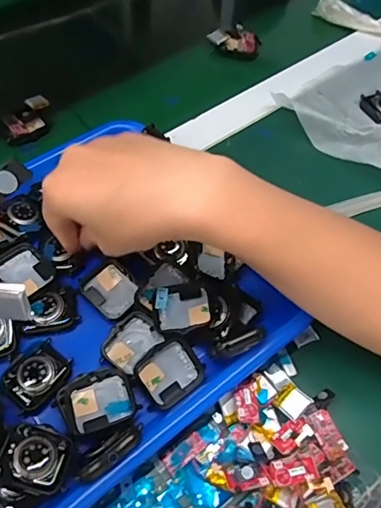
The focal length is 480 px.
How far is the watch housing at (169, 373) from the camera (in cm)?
32.4
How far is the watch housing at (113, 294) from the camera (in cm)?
36.0
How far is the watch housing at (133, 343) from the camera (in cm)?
33.9
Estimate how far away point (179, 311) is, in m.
0.33
